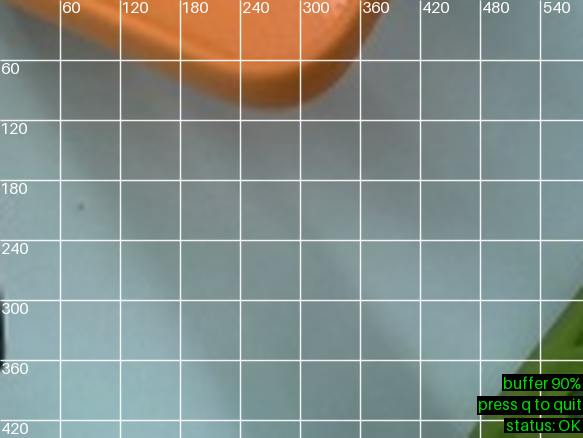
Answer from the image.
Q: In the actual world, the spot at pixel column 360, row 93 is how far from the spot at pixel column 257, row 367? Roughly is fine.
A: About 7 cm apart.
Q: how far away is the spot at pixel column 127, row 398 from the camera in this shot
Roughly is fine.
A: Its depth is about 18 cm.
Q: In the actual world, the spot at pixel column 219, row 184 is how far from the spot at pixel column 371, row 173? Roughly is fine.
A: Around 4 cm, point to point.
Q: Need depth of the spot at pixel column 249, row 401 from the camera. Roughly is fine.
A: 17 cm or so.
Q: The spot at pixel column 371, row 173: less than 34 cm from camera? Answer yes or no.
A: yes
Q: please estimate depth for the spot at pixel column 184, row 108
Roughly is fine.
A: Around 20 cm.
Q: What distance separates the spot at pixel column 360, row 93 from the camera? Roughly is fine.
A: About 20 cm.
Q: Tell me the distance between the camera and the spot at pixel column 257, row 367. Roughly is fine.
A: 18 cm or so.
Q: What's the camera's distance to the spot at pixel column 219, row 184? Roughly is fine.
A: The depth is 19 cm.
